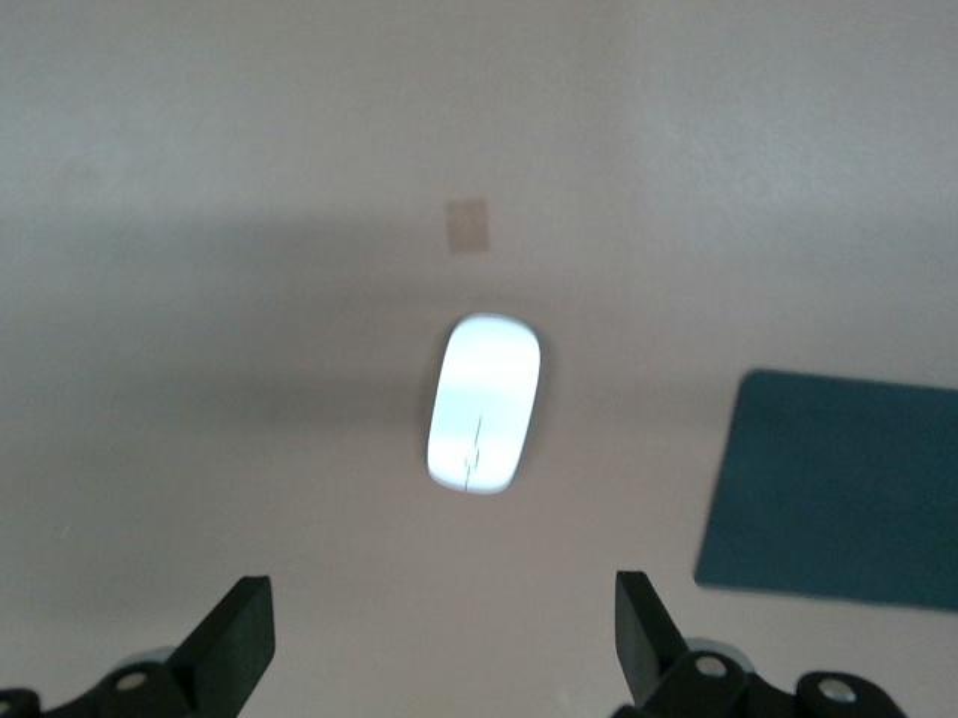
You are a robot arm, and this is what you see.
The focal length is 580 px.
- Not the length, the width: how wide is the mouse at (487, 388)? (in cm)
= 6.0
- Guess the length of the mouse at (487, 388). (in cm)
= 11.5
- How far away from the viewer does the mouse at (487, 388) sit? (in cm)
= 35.4
